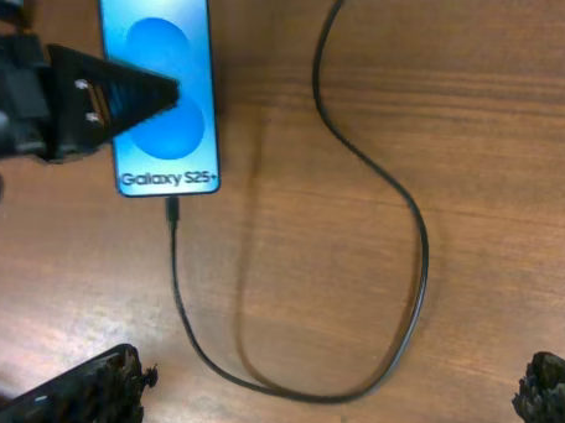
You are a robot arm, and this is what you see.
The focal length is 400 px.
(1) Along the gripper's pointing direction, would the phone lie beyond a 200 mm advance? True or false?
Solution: True.
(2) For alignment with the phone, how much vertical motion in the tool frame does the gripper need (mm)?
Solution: 76 up
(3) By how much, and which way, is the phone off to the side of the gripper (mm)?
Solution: 132 left
